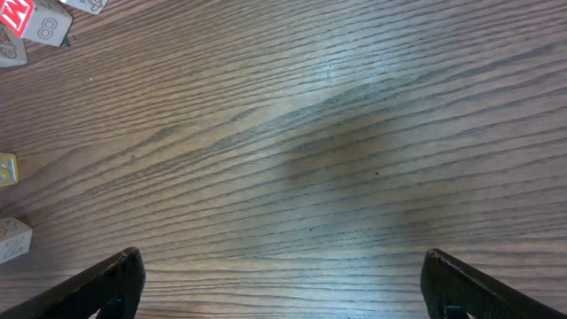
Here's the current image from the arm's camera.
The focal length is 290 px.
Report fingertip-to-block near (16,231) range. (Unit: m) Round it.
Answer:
0.33 meters
